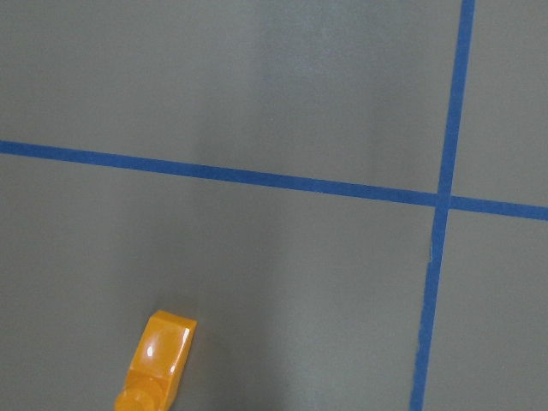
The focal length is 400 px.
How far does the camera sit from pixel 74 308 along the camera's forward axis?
30.6cm

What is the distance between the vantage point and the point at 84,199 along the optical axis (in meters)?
0.305

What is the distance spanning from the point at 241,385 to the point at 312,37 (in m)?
0.270

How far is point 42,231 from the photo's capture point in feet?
1.006

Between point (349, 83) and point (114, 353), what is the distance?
0.274 m

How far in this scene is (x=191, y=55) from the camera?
0.302 metres

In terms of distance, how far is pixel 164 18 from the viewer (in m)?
0.302

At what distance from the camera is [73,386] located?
0.307 metres

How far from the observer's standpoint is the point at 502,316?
294 mm

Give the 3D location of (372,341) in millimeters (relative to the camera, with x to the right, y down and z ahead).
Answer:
(74, 103, 298)

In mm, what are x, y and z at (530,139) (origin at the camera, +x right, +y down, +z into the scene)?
(189, -48, 292)

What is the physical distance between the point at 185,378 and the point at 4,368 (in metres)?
0.143

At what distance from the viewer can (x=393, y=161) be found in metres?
0.297

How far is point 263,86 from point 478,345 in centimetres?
25.2

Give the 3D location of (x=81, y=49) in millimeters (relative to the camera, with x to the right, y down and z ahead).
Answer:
(-149, -120, 305)

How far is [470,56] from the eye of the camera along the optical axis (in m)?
0.294

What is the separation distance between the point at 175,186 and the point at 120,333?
0.399ft

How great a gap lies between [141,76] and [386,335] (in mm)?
270
